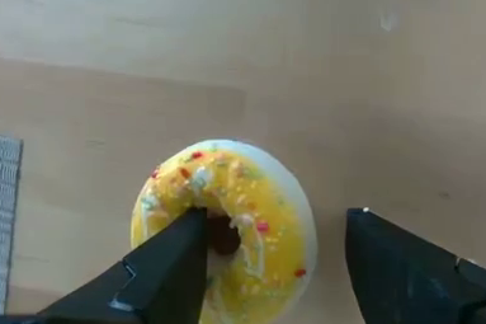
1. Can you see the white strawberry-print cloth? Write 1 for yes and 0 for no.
0
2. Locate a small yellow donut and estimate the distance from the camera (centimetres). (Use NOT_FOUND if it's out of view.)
<222, 231>, 10.1cm
